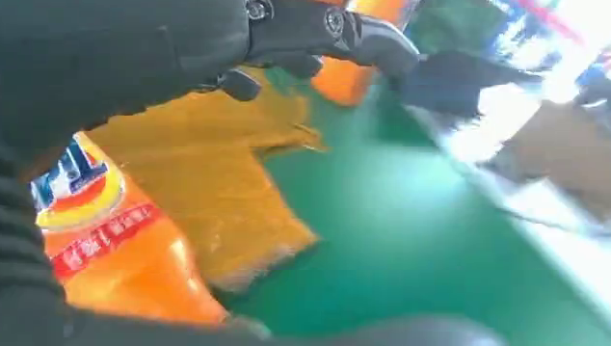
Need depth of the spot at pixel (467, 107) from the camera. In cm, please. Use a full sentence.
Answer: The spot at pixel (467, 107) appears at a camera distance of 71.8 cm.
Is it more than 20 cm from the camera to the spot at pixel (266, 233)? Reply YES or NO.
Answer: YES
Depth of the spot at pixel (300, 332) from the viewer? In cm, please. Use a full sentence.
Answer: The range from the camera to the spot at pixel (300, 332) is 27.0 cm.
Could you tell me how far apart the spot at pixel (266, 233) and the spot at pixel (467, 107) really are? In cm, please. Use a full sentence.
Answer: The real-world distance between the spot at pixel (266, 233) and the spot at pixel (467, 107) is approximately 53.9 cm.
